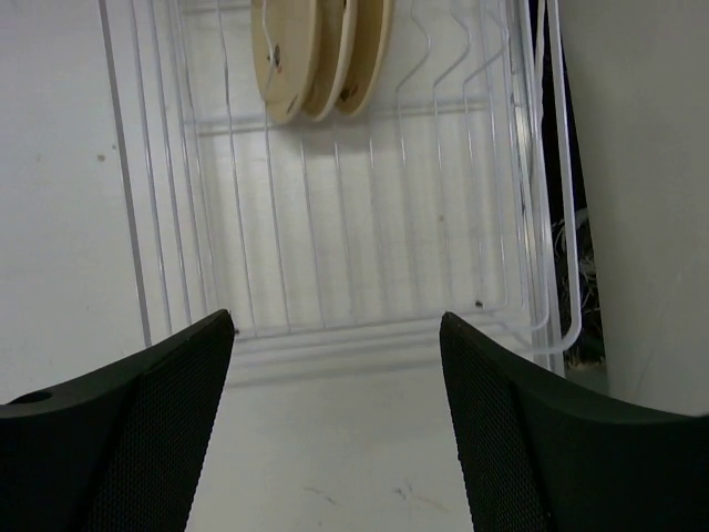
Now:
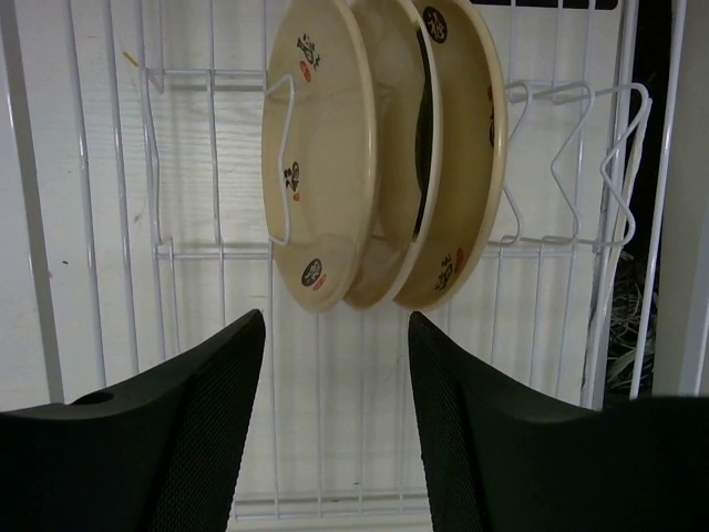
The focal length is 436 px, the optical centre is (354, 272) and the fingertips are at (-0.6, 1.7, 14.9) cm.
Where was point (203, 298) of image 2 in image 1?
[219, 165]
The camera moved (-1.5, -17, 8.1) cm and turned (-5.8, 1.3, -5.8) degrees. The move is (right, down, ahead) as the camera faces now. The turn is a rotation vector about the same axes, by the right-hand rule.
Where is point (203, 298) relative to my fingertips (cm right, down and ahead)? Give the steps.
Same point in image 1: (219, 165)
Lens distortion: small
Without the rotation = (219, 165) rotated by (5.8, -1.3, 5.8) degrees = (218, 102)
Shift in y = 102 - 298 = -196 px
Pixels from centre = 102 - 272 = -170 px
Depth = (focal length · move down - pixels from centre · move ahead) / shift = (436 · (-17) - (-170) · 8.1) / (-196) = (-7412 - (-1377)) / (-196) = -6035 / (-196) = 30.8 cm
Right of the camera = (x - centre x) · depth / focal length = (203 - 354) · 30.8 / 436 = -10.7 cm
Down from the camera = (y - centre y) · depth / focal length = (298 - 272) · 30.8 / 436 = 1.8 cm
From the fingertips = (right, down, depth) - fingertips = (-10.7, 1.8, 30.8) - (-0.6, 1.7, 14.9) = (-10.1, 0.1, 15.9) cm
Would closing now pinch that exact spot? no
